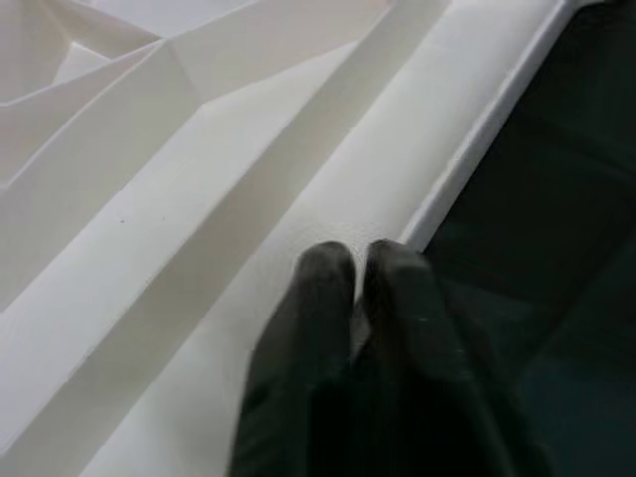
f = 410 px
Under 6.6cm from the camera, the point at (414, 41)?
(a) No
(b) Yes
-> a
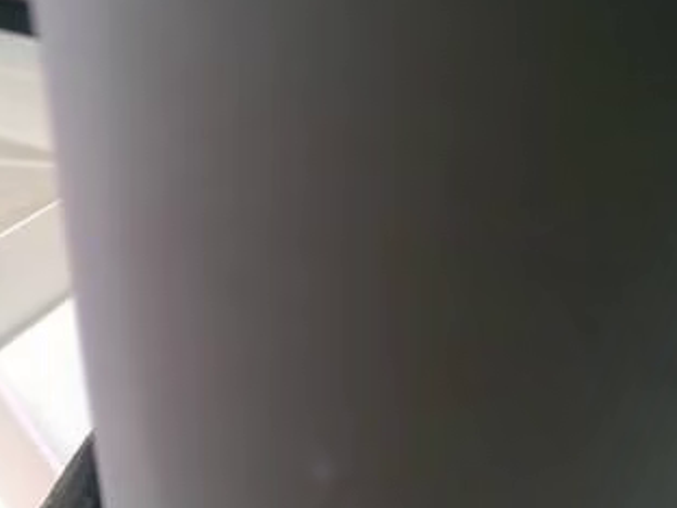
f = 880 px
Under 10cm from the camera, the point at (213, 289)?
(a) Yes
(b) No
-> a
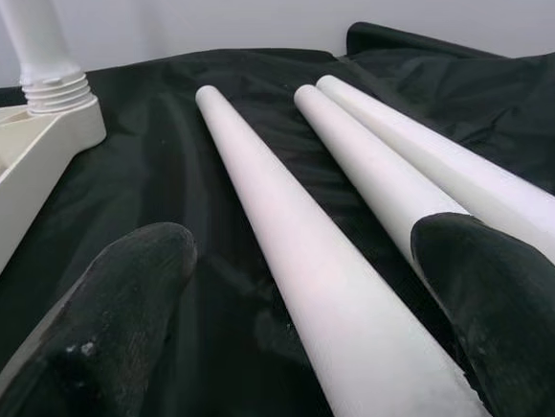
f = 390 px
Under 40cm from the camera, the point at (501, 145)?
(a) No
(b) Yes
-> b
